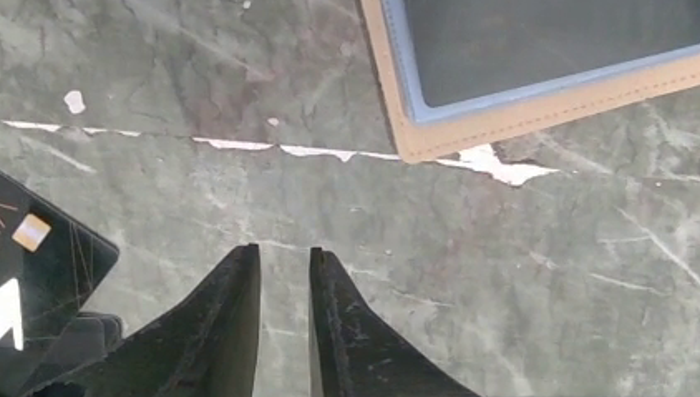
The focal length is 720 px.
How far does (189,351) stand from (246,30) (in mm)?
142

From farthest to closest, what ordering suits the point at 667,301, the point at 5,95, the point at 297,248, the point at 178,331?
the point at 667,301
the point at 297,248
the point at 5,95
the point at 178,331

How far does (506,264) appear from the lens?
25.0cm

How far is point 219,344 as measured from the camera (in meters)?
0.092

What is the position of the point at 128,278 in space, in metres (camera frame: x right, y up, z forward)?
(-0.075, -0.027, 0.238)

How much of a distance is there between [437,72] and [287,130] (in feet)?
0.162

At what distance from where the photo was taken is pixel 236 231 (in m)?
0.236

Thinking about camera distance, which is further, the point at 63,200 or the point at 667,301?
the point at 667,301

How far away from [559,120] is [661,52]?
35 millimetres

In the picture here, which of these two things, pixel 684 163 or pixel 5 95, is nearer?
pixel 5 95

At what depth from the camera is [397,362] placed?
88mm

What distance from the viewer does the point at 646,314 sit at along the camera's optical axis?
263 millimetres

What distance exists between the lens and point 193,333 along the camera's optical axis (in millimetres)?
96

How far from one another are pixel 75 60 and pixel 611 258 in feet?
0.618

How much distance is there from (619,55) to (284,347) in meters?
0.146

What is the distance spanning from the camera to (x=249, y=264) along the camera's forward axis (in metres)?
0.131

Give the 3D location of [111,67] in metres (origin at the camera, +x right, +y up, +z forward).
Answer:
(-0.072, 0.040, 0.212)

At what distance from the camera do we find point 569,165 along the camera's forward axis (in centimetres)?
23.9

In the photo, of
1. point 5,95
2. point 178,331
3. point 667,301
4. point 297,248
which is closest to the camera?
point 178,331

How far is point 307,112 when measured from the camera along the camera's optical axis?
223mm

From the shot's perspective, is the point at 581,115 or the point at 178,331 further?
the point at 581,115

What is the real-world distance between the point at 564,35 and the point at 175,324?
0.523 feet

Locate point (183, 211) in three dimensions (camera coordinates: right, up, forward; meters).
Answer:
(-0.055, -0.004, 0.231)
